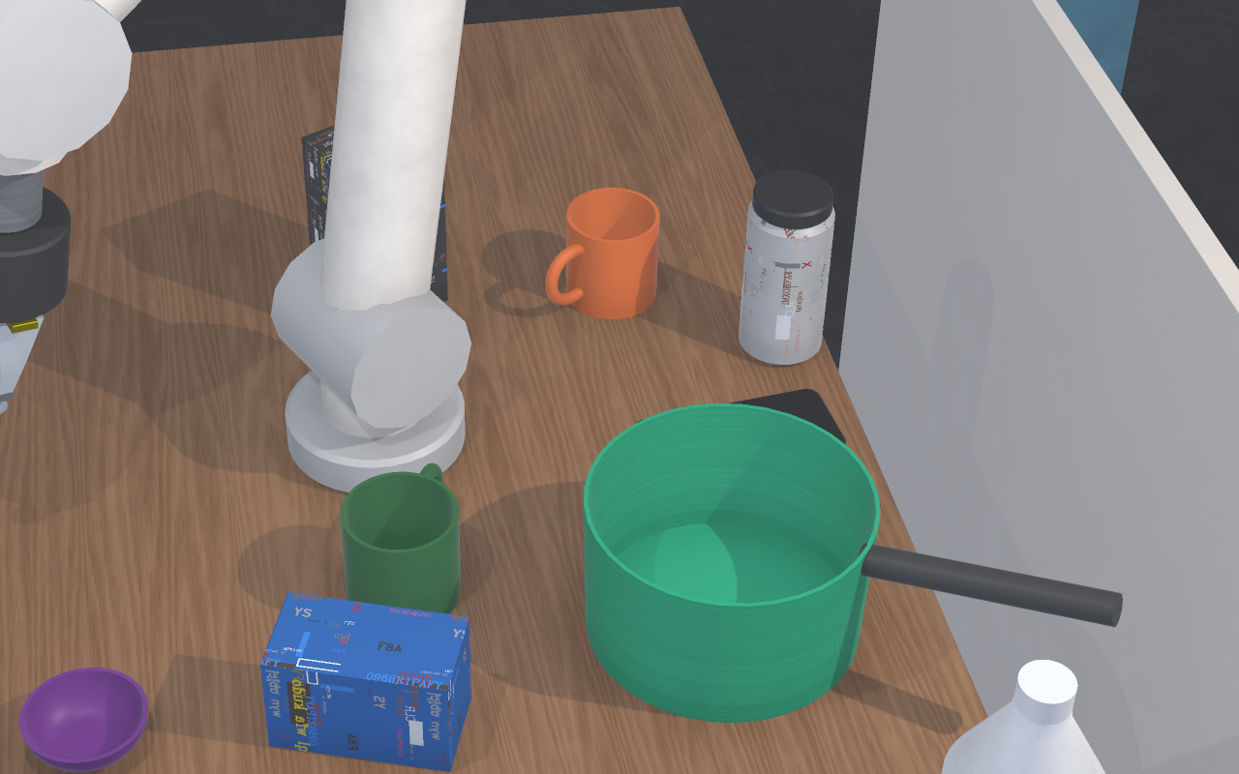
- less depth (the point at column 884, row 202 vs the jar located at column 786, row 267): The jar located at column 786, row 267
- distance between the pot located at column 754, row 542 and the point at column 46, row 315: 0.62 meters
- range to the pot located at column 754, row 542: 1.66 meters
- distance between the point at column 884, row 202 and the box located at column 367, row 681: 1.09 meters
